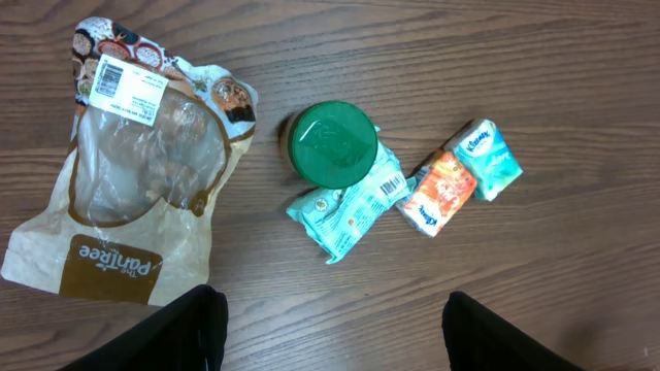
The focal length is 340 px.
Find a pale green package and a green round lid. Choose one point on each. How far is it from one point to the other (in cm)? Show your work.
Pale green package: pixel (337, 212), depth ≈ 30.2 cm
Green round lid: pixel (333, 139), depth ≈ 24.5 cm
Offset across the image ≈ 5.8 cm
Depth offset = 30.2 - 24.5 = 5.7 cm
Distance = sqrt(offset across the image^2 + depth offset^2) = sqrt(5.8^2 + 5.7^2) = 8.1 cm
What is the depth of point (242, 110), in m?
0.284
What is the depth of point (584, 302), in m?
0.445
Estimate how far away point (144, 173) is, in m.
0.272
